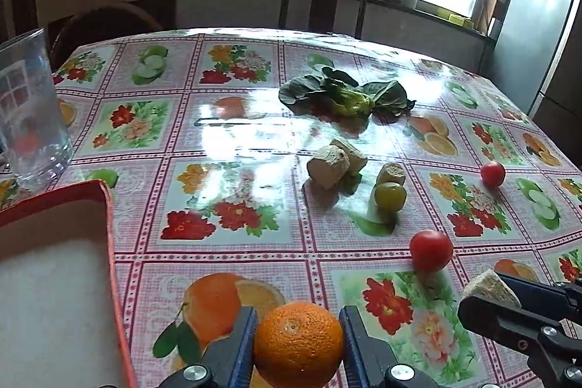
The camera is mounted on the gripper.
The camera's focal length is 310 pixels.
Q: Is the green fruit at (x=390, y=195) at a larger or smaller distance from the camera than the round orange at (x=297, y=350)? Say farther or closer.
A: farther
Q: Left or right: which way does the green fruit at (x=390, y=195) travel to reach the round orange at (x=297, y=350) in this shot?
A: left
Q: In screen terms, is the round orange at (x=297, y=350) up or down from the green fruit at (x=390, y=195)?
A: down
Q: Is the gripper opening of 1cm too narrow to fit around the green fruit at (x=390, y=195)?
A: yes
